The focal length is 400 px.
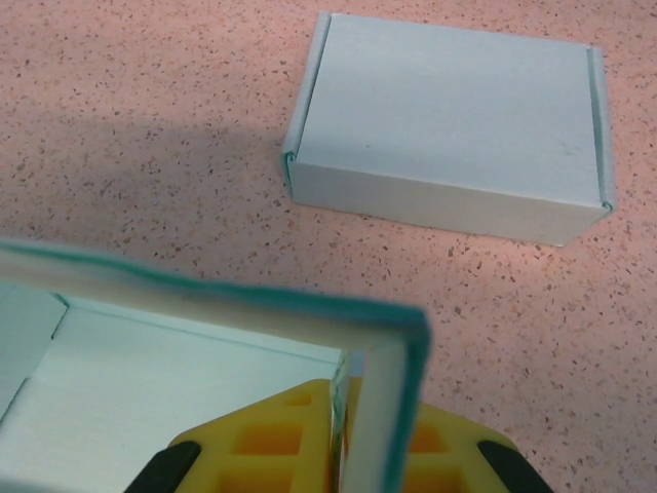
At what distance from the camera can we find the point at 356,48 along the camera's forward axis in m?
0.214

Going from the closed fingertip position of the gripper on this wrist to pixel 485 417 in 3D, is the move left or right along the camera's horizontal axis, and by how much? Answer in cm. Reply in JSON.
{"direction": "right", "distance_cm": 7.0}

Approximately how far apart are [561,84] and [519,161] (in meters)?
0.055

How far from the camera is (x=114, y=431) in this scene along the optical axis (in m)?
0.180

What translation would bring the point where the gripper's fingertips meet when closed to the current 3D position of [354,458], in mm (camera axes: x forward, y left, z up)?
(-34, -2, 4)

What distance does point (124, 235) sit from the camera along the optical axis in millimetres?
217

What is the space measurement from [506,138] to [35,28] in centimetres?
31.8

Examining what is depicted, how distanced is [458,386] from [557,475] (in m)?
0.054

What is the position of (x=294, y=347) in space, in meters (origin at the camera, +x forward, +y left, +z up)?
(0.194, 0.017, -0.047)

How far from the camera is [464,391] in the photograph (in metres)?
0.187

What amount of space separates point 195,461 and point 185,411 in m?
0.140

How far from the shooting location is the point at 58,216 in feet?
0.728

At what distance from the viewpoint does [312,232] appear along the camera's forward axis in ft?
0.717

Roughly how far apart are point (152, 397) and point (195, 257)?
71mm

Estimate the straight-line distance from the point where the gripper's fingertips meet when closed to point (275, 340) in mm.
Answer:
106

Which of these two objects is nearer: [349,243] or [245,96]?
[349,243]

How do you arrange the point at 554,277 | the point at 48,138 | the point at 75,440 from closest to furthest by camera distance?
the point at 75,440, the point at 554,277, the point at 48,138

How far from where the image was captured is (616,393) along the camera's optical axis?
0.614 ft

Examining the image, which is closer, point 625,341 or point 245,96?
point 625,341

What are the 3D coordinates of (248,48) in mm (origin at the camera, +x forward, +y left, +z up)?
(270, 55, 136)

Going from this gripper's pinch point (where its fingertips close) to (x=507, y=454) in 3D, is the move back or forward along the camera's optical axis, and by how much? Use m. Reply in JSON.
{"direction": "back", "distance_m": 0.034}

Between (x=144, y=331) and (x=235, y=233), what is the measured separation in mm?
67

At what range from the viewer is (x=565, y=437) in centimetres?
18.0

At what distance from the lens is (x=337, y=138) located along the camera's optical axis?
0.192m

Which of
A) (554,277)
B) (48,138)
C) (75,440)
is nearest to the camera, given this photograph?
(75,440)

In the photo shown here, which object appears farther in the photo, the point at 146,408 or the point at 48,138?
the point at 48,138

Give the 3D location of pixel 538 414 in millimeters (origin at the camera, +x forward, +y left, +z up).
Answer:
(184, -96, -76)
